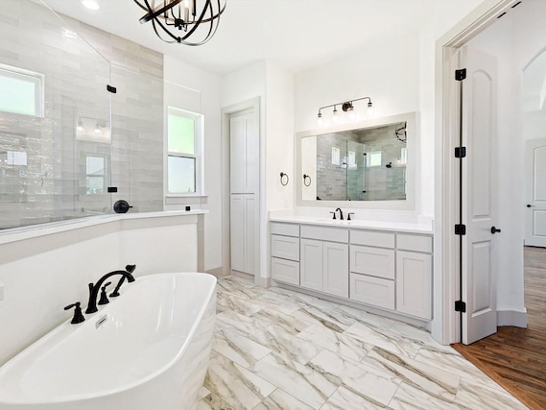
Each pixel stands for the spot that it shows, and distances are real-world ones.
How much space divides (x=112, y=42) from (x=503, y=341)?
15.8 ft

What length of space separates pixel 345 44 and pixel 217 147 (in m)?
2.16

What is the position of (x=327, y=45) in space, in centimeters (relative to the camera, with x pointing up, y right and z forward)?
(190, 65, 333)

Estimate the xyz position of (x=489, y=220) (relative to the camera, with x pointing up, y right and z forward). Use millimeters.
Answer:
(-132, 1869, 2380)

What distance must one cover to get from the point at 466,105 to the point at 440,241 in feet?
3.69

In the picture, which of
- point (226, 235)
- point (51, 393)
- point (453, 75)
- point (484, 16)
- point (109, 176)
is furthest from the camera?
point (226, 235)

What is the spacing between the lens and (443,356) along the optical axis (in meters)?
2.09

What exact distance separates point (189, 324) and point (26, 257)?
1.23 m

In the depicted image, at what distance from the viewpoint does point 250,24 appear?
2934 mm

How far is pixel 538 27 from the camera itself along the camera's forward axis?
2.35 meters

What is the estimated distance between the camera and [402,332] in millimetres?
2478

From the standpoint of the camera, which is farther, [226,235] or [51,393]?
[226,235]

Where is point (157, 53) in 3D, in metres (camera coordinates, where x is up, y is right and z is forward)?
(1.91, -1.44, 3.56)

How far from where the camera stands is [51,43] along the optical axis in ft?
6.33

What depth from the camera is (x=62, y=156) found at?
6.73ft

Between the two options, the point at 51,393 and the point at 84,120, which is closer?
the point at 51,393

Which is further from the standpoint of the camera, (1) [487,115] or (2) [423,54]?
(2) [423,54]

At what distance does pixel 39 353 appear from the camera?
4.01 ft

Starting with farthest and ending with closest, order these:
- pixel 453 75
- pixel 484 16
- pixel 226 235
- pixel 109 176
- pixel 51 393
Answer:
pixel 226 235 > pixel 109 176 > pixel 453 75 > pixel 484 16 > pixel 51 393

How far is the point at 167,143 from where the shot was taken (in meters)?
3.51

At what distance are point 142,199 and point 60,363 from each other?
201 cm

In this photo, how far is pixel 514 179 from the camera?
2485 millimetres

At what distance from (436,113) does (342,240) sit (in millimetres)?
1484
